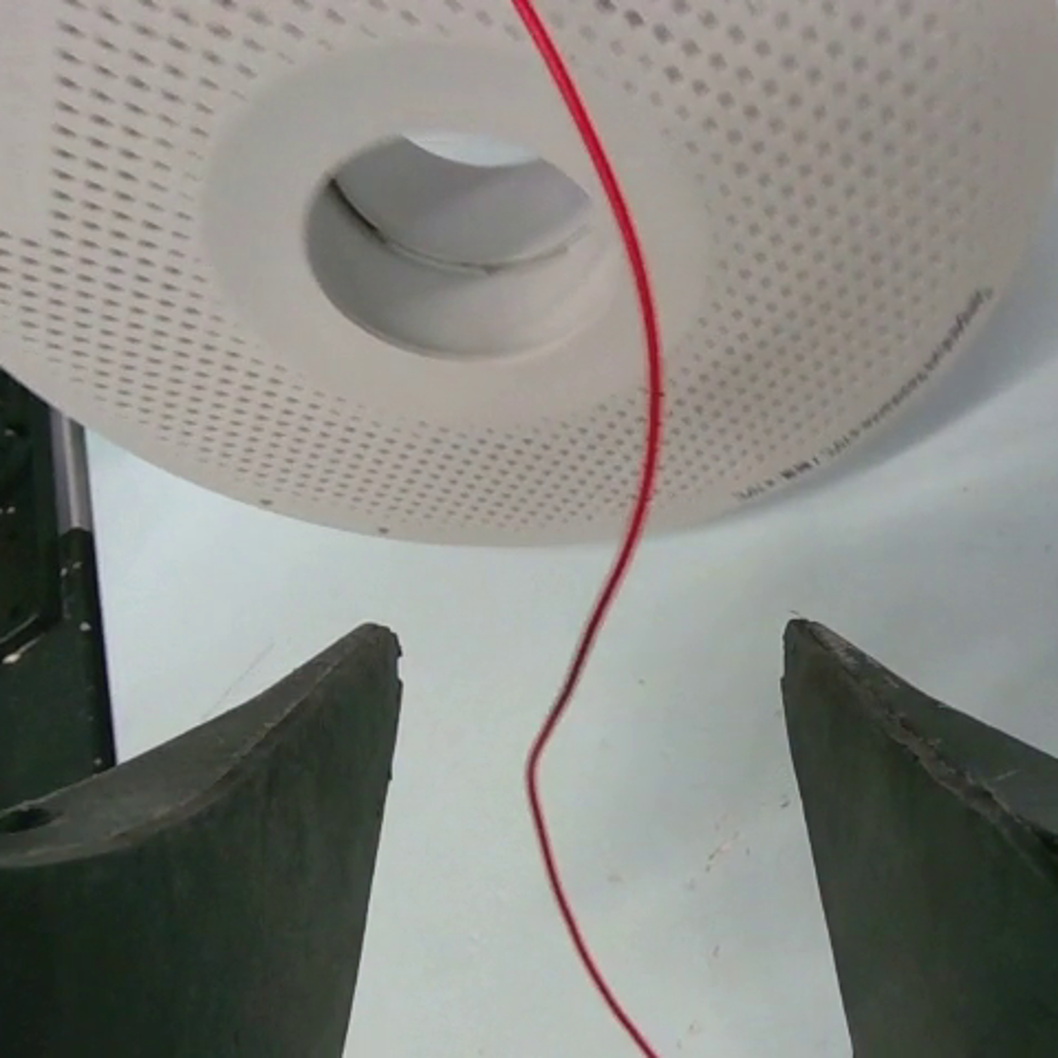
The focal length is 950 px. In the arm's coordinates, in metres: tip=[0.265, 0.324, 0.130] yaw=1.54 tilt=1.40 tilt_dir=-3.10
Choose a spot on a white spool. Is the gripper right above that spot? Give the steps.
White spool: at (320, 307)
Where the gripper would land: (764, 797)
Error right in the picture ≈ -0.043 m
Error up in the picture ≈ 0.064 m
Picture right, in the arm's axes = (cos(yaw), sin(yaw)) = (cos(1.54), sin(1.54)) = (0.031, 1.000)
Picture up, in the arm's axes = (-sin(yaw), cos(yaw)) = (-1.000, 0.031)
Move = error right × picture right + error up × picture up = -0.043 × (0.031, 1.000) + 0.064 × (-1.000, 0.031) = (-0.065, -0.041) m
New position = tip + move = (0.265, 0.324) + (-0.065, -0.041) = (0.200, 0.283) m
Length of the move = √((-0.065)² + (-0.041)²) = 0.077 m
Lined up (within 0.02 m)? 0.077 ≥ 0.02, so no
